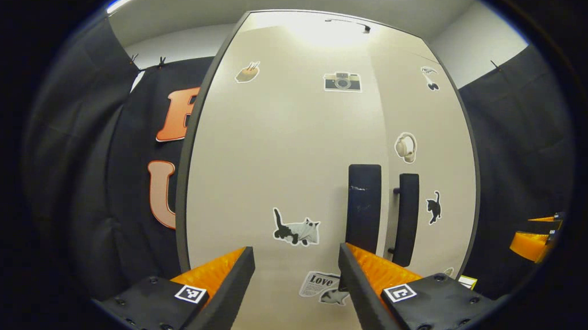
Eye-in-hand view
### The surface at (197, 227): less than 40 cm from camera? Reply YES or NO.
YES

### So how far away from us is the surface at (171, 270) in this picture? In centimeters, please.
64.8 cm

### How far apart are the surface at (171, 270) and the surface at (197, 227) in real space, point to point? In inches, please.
33.8 in

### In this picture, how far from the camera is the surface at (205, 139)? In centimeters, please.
24.7 cm

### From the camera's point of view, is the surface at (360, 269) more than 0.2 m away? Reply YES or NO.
NO

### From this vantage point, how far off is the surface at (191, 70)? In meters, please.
0.841 m

